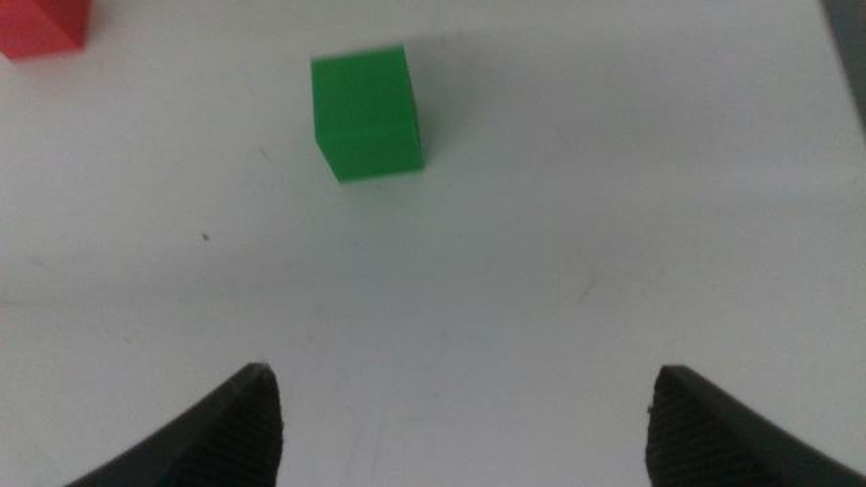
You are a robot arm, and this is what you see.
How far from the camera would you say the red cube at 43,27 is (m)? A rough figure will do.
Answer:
0.39 m
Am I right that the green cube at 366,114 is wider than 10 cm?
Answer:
no
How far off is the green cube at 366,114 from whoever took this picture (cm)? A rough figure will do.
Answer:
32 cm
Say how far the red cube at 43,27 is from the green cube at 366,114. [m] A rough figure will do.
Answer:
0.23 m
